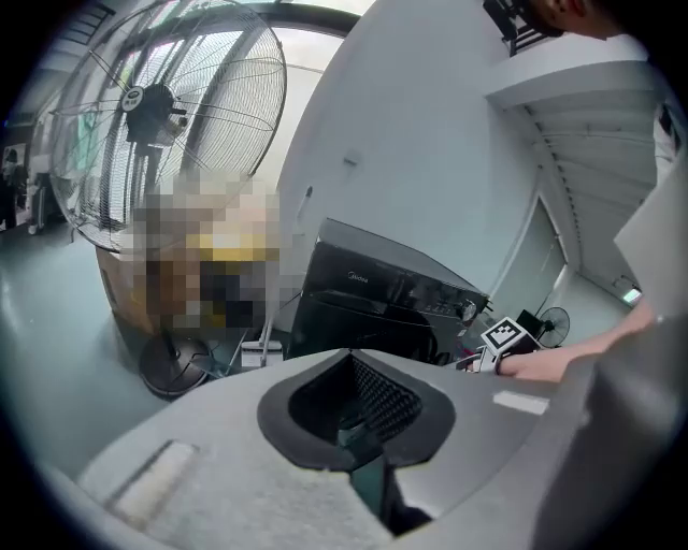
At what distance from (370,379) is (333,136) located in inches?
44.38

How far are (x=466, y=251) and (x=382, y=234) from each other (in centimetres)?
84.1

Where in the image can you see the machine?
[376, 295]

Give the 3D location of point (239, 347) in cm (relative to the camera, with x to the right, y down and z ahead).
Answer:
(-60.1, 43.1, 76.9)

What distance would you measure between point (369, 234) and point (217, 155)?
1.343 metres

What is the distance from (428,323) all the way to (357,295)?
0.242m

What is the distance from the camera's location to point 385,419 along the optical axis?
6.9cm

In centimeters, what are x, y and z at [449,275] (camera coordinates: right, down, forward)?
(37.0, 1.5, 52.2)

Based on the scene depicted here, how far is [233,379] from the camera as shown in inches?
2.53

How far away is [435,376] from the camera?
0.224 ft

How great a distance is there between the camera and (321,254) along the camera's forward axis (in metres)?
0.330

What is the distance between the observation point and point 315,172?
2.866 feet

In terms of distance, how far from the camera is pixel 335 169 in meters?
0.884

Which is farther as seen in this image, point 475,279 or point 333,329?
point 475,279

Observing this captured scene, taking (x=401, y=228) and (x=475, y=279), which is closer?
(x=401, y=228)

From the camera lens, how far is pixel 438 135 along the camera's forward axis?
2.764 ft

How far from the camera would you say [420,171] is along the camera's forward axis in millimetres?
939

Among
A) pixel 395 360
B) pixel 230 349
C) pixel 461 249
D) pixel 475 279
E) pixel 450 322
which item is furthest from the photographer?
pixel 475 279
